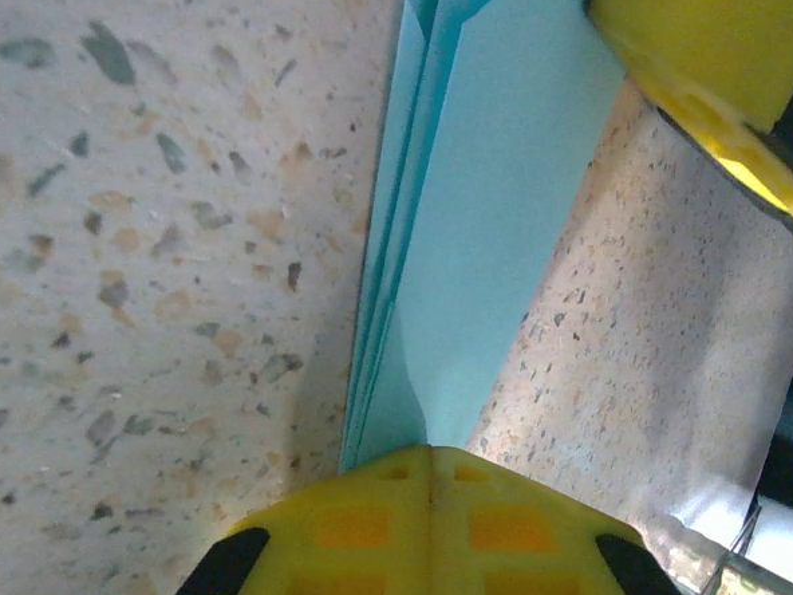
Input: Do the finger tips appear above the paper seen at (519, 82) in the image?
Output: No.
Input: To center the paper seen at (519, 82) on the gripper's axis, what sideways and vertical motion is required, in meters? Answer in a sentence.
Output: The gripper should go 0.014 m to the right and 0.064 m up.
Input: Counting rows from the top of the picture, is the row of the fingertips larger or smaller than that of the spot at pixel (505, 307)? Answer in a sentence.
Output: The row number is larger for the fingertips.
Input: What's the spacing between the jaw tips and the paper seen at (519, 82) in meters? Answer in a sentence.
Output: The paper seen at (519, 82) sits 0.069 m from the gripper's fingertips.
